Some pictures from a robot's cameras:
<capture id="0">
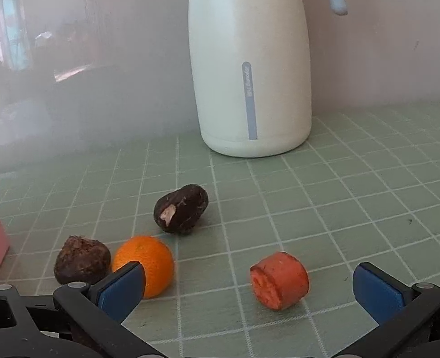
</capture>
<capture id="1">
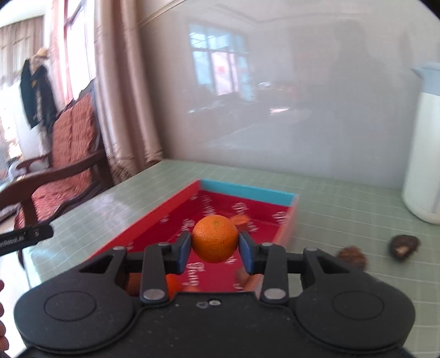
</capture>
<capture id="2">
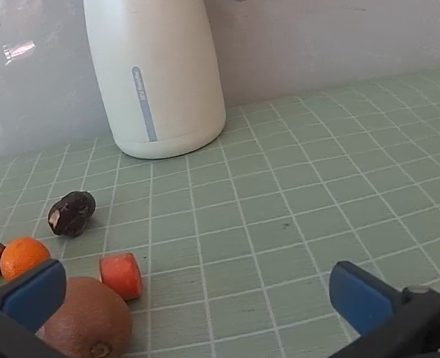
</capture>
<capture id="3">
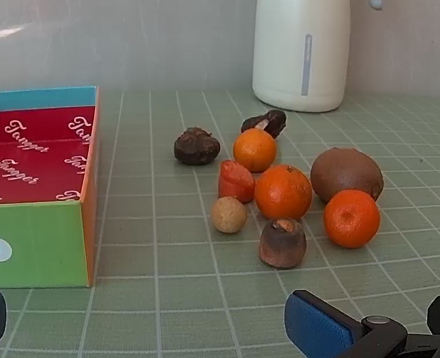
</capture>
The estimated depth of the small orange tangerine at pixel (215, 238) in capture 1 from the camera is 12cm.
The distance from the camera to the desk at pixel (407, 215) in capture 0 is 22cm.
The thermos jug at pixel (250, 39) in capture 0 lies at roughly 28cm from the camera.
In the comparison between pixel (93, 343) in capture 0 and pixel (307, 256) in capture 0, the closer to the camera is pixel (93, 343) in capture 0.
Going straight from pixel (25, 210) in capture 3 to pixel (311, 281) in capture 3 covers 16cm.
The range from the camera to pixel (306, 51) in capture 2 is 49cm.
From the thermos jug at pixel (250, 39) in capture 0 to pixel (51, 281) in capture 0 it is 25cm.
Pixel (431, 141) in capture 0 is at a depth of 32cm.
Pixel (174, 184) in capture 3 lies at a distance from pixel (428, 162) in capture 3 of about 27cm.
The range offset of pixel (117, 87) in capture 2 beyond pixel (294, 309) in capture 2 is 15cm.
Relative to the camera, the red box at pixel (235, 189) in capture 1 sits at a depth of 30cm.
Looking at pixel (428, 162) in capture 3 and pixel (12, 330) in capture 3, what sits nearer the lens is pixel (12, 330) in capture 3.
